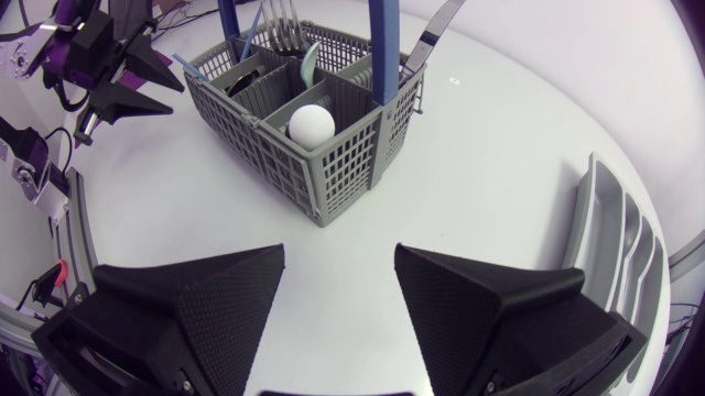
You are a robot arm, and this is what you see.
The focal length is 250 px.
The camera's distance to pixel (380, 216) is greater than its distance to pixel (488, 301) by 204 millimeters.
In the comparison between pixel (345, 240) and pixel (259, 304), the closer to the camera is pixel (259, 304).
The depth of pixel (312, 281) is 217 millimeters.
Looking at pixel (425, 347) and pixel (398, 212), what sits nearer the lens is pixel (425, 347).
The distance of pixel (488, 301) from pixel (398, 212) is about 207 millimeters.
